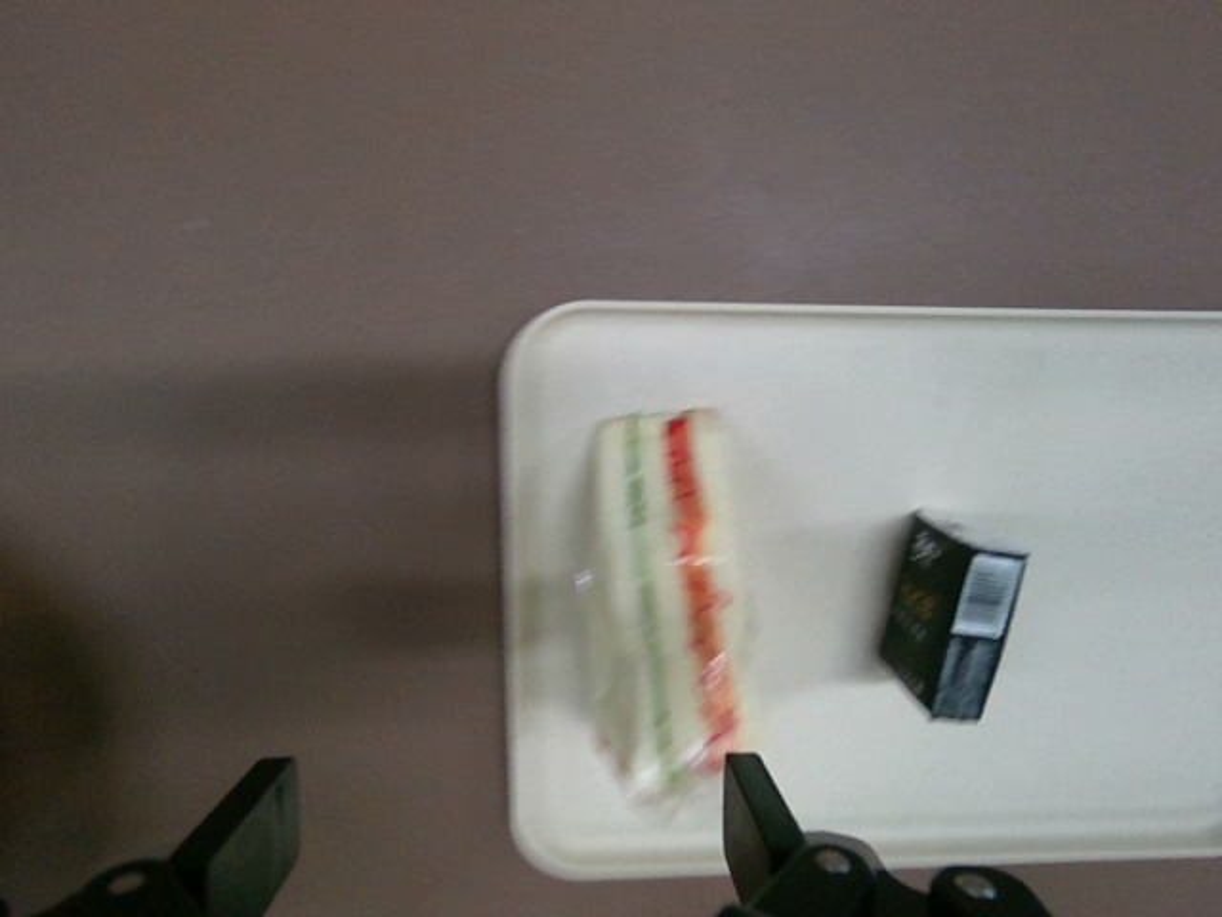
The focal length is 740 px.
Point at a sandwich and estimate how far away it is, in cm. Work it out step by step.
Pixel: (667, 595)
Endpoints: (639, 414), (680, 790)
Apparent span = sqrt((680 - 639)^2 + (790 - 414)^2) = 378 px
Physical span ≈ 15.1 cm
Depth = focal length * physical span / apparent span = 740 * 15.1 / 378 = 29.6 cm
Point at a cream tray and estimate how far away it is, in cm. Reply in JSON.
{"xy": [1068, 423], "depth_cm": 33.4}
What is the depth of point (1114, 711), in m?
0.364
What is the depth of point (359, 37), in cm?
28.6
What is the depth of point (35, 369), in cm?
30.3
